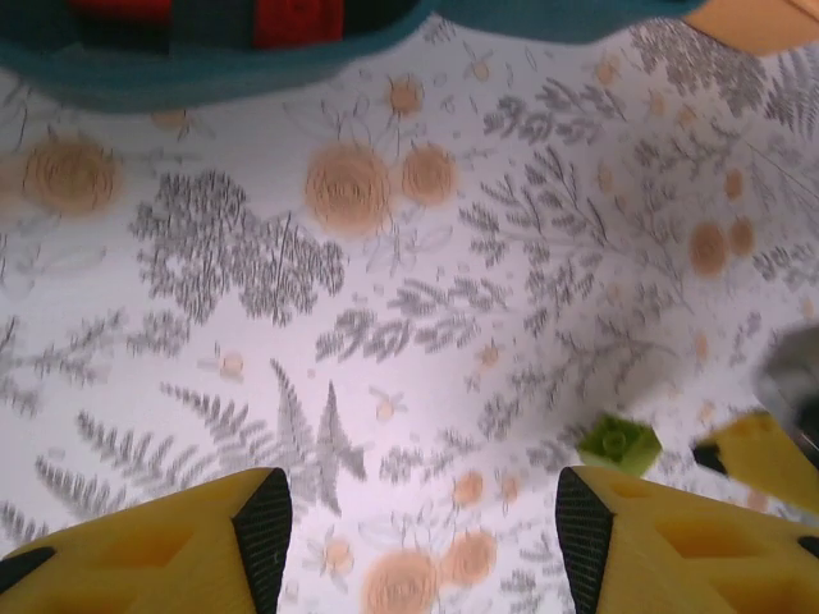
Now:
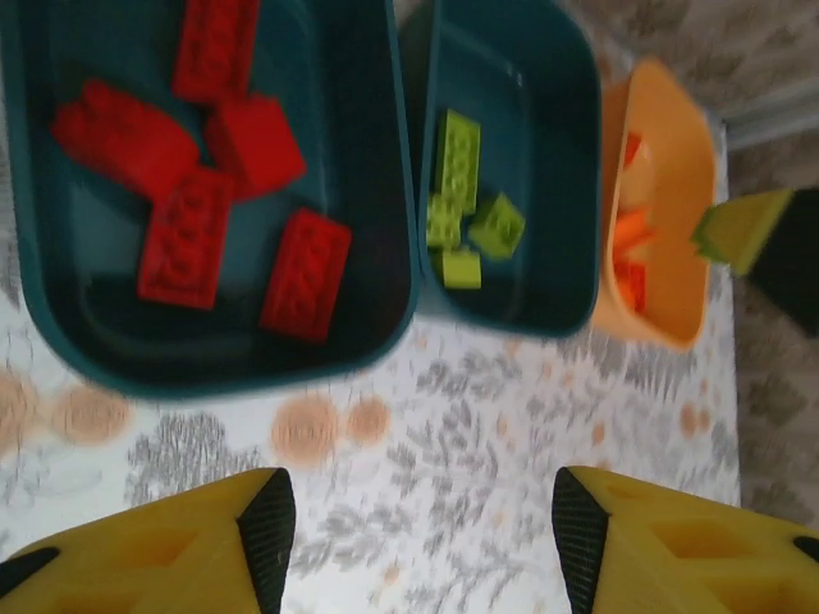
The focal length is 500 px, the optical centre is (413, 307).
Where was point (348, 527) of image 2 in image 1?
[426, 303]
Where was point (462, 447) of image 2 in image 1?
[556, 204]
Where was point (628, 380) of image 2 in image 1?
[771, 114]
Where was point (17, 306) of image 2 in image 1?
out of view
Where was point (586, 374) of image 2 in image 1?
[712, 107]
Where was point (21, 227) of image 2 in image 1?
out of view
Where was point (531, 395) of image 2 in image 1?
[639, 139]
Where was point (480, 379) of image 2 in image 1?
[568, 120]
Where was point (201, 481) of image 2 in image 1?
[230, 254]
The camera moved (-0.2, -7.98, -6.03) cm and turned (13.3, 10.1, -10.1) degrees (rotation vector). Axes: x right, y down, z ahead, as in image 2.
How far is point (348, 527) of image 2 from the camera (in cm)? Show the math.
In image 1: (426, 303)
Lens distortion: small
Without the rotation = (426, 303) rotated by (-13.3, -10.1, 10.1) degrees = (327, 416)
Shift in y = 416 - 527 = -111 px
Pixels from centre = 416 - 307 = 109 px
Depth = (focal length · move down - pixels from centre · move ahead) / shift = (500 · (-7.98) - 109 · (-6.03)) / (-111) = (-3990 - (-657.27)) / (-111) = -3332.73 / (-111) = 30.0 cm
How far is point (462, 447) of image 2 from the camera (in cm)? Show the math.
In image 1: (556, 204)
Lens distortion: small
Without the rotation = (556, 204) rotated by (-13.3, -10.1, 10.1) degrees = (468, 340)
Shift in y = 340 - 447 = -107 px
Pixels from centre = 340 - 307 = 33 px
Depth = (focal length · move down - pixels from centre · move ahead) / shift = (500 · (-7.98) - 33 · (-6.03)) / (-107) = (-3990 - (-198.99)) / (-107) = -3791.01 / (-107) = 35.4 cm
